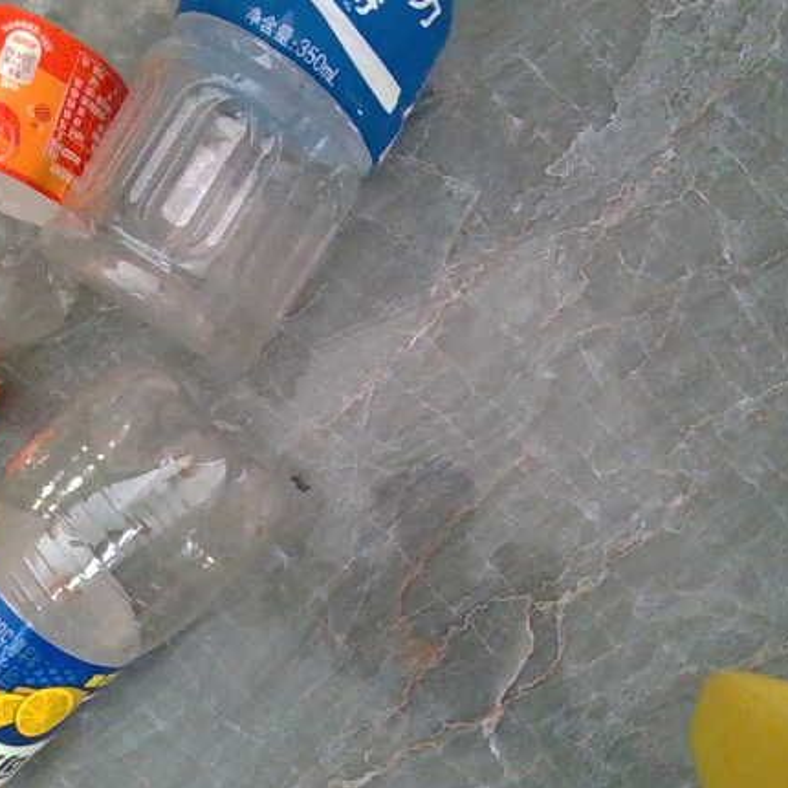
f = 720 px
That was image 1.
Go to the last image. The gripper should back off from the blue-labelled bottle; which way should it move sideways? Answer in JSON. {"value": "right"}
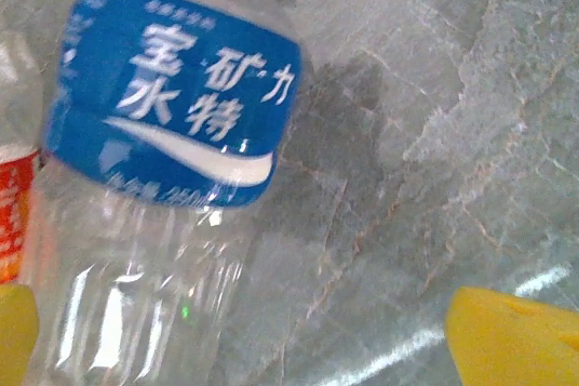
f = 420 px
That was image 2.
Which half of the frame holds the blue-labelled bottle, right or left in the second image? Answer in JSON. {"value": "left"}
